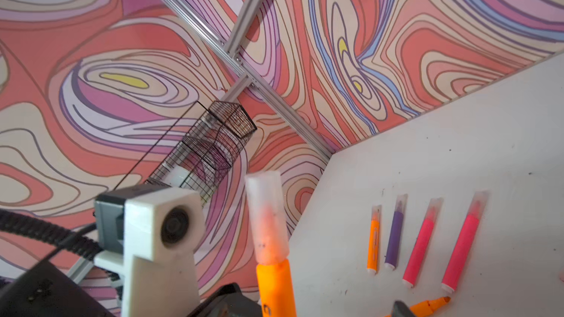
Input: In a horizontally mirrored copy of this shot, the orange pen near [264, 186] sits on which side of the pink pen near [456, 265], right or left?
Output: right
Input: If the two vertical halves of the frame changed places, would the pink pen near [456, 265] be found to the right of the centre line?
Output: no
Input: Suppose a sound pulse were emitted from the camera. Which would it hit sooner, the purple pen near [396, 231] or the orange pen near [264, 186]?
Output: the orange pen
Input: Counting the purple pen near [396, 231] and the orange pen near [264, 186], how many lie further left in the image than the orange pen near [264, 186]: none or one?
Output: none
Input: To drag the purple pen near [396, 231] toward the middle of the image, which side of it do you hold, right or left?
Output: left
